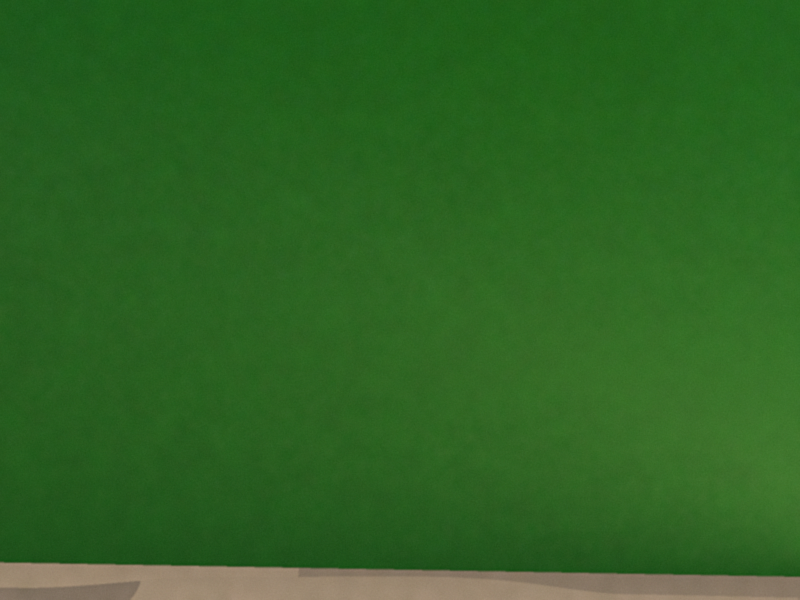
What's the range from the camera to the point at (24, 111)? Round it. around 44 cm
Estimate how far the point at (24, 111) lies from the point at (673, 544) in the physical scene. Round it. around 16 cm
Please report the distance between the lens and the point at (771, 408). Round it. around 45 cm
